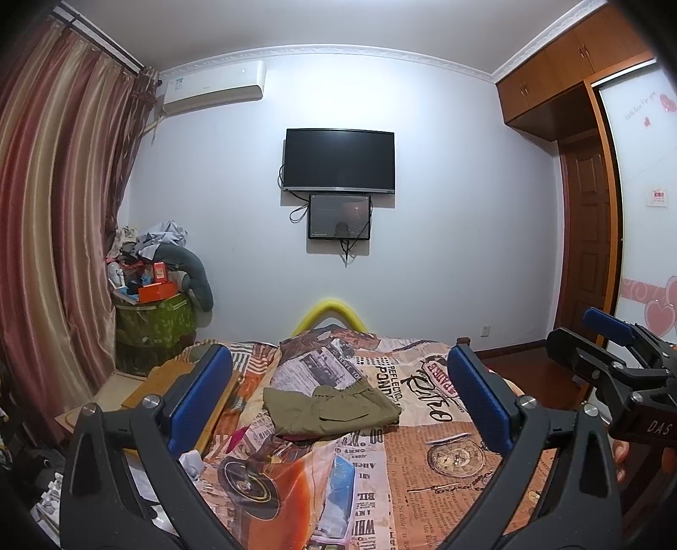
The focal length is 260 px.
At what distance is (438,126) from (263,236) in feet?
5.020

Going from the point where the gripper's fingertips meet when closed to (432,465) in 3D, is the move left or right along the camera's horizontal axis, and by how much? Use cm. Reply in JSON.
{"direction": "right", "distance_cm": 19.2}

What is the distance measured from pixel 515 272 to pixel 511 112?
4.560 ft

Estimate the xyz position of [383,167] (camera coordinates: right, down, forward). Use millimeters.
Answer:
(290, -694, 1607)

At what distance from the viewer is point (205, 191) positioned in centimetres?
162.7

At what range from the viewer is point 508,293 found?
1879mm

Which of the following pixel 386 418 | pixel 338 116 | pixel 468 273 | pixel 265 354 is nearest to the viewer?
pixel 386 418

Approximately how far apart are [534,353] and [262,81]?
3.272m

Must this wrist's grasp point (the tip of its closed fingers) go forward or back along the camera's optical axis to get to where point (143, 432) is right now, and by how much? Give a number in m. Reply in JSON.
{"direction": "back", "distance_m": 0.078}

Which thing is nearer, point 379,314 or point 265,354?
point 265,354

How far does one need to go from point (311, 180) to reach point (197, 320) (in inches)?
51.52

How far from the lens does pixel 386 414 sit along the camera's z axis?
0.549 meters

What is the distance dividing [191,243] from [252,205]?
0.543 metres

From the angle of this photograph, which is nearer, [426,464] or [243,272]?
[426,464]

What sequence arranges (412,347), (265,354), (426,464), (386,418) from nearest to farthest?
1. (426,464)
2. (386,418)
3. (412,347)
4. (265,354)

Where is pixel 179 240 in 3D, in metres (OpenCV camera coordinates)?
(-1.124, -0.227, 1.571)

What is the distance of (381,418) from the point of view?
539 mm

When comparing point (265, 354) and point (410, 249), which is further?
point (410, 249)

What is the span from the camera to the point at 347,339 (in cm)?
99.7

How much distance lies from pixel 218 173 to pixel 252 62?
2.981 feet

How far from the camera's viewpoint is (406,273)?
5.874 feet

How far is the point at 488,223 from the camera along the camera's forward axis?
178.0cm

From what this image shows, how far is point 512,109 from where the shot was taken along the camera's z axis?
58.48 inches

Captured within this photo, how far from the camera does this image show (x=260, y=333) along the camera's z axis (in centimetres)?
178.1

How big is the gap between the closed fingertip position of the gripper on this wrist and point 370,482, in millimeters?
412

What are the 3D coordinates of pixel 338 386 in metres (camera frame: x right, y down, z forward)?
(-0.005, 0.376, 0.800)

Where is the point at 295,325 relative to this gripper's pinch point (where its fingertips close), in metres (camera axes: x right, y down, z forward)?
(-0.308, 0.336, 1.660)
